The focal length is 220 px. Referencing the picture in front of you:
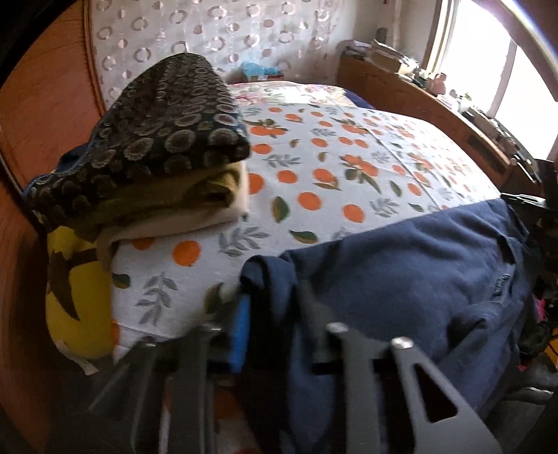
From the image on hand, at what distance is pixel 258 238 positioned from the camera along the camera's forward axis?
0.15 meters

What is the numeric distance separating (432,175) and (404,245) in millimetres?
171

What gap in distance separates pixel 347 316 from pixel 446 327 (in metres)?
0.09

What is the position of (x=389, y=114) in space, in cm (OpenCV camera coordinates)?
(24.1, -25.1, 34.9)

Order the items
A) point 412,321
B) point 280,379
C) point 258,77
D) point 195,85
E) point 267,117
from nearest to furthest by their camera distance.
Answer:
point 280,379 → point 412,321 → point 195,85 → point 267,117 → point 258,77

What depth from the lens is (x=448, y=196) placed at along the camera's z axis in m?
0.21

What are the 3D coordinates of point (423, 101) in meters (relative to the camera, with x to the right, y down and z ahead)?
(1.094, -0.974, 1.056)

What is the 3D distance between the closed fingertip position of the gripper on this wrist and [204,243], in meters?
0.06

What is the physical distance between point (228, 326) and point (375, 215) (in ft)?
0.49

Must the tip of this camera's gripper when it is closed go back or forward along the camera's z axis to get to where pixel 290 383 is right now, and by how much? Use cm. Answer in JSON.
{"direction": "back", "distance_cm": 4.1}

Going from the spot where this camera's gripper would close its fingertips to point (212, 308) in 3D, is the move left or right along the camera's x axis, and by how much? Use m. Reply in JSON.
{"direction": "left", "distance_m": 0.034}

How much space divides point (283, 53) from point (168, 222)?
2071 mm

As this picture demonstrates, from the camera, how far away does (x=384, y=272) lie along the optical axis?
135 mm

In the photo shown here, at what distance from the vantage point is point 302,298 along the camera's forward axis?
0.10 metres

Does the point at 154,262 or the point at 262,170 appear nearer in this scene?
the point at 154,262

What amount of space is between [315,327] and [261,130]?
0.742 feet

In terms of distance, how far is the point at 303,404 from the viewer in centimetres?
8.3

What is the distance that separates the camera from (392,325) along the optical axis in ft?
0.38

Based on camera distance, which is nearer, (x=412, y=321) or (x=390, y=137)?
(x=412, y=321)

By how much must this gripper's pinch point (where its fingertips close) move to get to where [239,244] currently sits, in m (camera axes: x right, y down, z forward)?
(-0.022, -0.029, 0.011)

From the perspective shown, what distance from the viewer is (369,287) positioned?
0.13 m

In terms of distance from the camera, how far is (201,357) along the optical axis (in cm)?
6.1

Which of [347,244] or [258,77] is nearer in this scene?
[347,244]

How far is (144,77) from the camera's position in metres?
0.21

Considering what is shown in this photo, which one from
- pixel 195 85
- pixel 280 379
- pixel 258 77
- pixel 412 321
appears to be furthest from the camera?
pixel 258 77

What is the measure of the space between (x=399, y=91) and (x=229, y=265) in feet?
6.16

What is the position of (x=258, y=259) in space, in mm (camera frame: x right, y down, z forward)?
(-8, 13, 122)
